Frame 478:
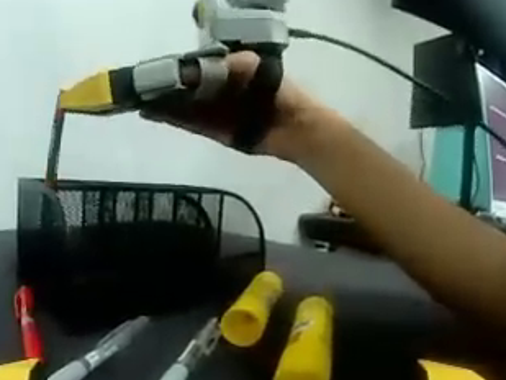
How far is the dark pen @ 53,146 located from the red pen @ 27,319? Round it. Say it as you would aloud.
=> Thirteen centimetres
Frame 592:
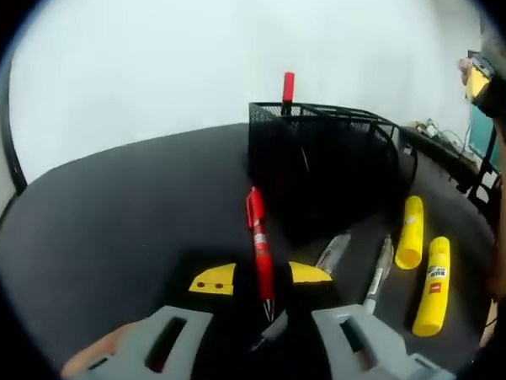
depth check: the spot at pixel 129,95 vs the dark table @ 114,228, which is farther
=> The spot at pixel 129,95
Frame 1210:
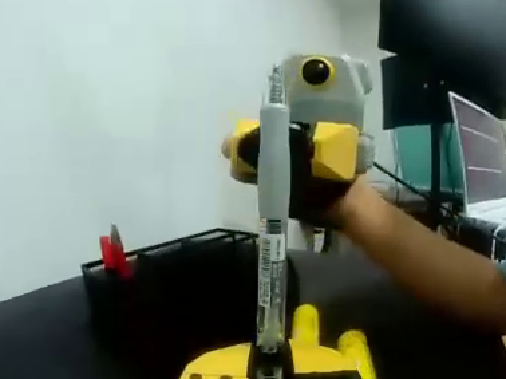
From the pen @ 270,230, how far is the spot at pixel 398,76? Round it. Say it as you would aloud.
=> One hundred twenty-eight centimetres
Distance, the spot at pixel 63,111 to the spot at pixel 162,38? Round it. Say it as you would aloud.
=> Thirty-four centimetres
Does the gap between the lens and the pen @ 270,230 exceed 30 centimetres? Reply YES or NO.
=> NO
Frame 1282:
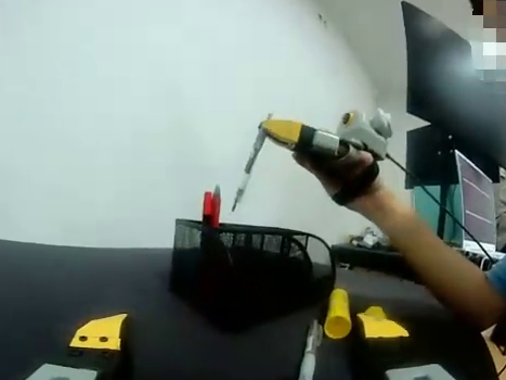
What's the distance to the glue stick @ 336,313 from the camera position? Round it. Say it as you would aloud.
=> Twenty-one centimetres
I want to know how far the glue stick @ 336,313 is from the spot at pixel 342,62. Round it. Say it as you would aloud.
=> One hundred seventy-one centimetres
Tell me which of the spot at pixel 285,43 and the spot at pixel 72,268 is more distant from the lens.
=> The spot at pixel 285,43
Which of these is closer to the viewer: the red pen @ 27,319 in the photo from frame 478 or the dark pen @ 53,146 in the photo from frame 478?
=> The red pen
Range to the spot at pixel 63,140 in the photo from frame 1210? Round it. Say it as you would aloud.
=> Forty-six centimetres
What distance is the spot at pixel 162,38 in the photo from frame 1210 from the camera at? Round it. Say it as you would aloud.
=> Sixty-five centimetres
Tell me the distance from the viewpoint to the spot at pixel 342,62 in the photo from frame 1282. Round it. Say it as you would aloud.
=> One hundred forty-one centimetres
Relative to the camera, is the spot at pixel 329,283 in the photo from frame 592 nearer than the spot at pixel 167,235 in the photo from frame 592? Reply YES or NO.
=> YES
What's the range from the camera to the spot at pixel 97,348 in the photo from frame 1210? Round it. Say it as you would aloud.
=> Twenty-five centimetres
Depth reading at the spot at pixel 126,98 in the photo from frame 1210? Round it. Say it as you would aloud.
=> Fifty-eight centimetres
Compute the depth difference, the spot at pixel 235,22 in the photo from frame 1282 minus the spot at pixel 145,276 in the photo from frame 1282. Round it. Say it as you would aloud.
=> Forty centimetres
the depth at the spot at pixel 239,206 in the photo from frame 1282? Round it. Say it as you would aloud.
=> Seventy-five centimetres
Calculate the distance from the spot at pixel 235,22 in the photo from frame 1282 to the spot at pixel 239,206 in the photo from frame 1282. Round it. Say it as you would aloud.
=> Seventy-one centimetres
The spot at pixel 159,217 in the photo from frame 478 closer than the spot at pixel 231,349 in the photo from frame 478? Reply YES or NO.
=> NO
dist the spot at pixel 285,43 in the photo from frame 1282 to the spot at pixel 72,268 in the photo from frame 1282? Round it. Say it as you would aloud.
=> One hundred sixteen centimetres
